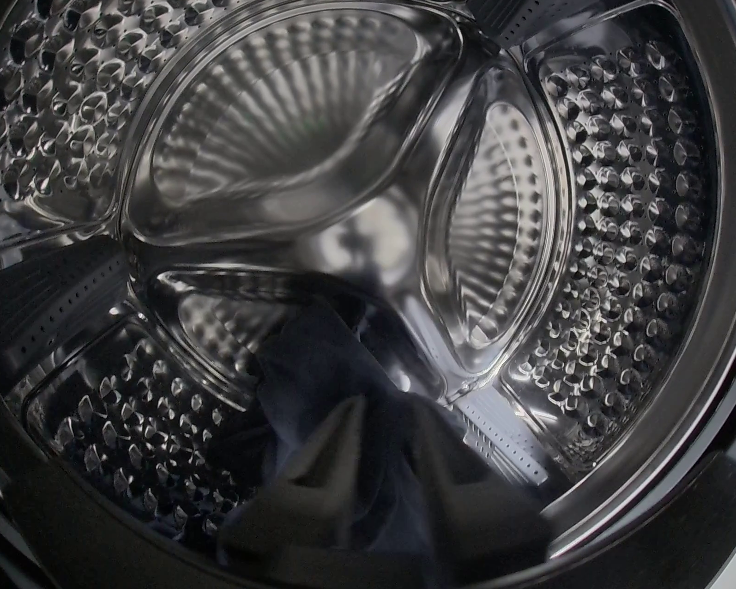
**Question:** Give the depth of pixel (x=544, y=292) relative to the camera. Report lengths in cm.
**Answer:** 24.4 centimetres

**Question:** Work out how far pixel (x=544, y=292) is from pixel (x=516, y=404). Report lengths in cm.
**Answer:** 14.0 centimetres

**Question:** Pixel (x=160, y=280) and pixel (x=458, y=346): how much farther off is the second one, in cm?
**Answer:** 8.2 centimetres

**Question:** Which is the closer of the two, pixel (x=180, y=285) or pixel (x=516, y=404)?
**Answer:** Pixel (x=180, y=285)

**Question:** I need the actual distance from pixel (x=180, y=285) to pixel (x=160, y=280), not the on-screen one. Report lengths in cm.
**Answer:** 2.8 centimetres

